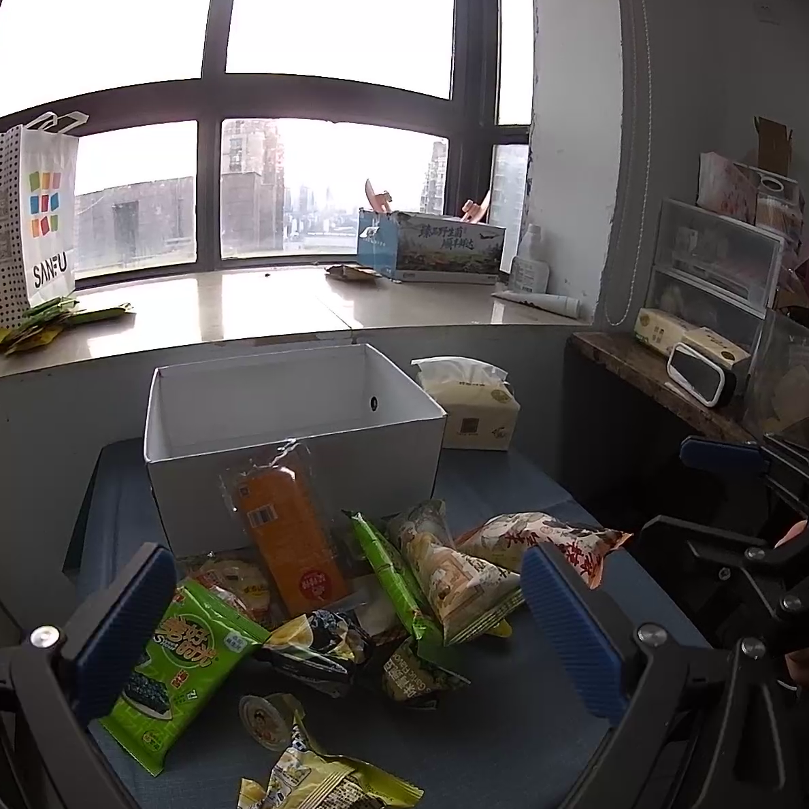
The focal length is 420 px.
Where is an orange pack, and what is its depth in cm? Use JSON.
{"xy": [274, 505], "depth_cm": 33.9}
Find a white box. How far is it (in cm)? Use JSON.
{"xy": [221, 412], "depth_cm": 53.9}
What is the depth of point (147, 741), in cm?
20.8
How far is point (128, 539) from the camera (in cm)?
39.2
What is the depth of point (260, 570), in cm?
35.8
